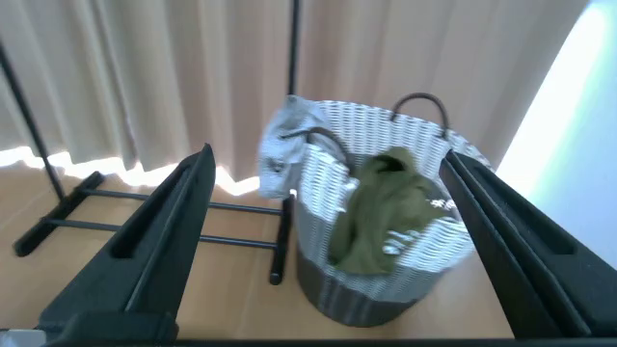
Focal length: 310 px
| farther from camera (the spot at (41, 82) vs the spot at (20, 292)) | the spot at (41, 82) |
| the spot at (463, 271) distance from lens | 93.7 centimeters |
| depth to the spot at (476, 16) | 87.2 centimeters |
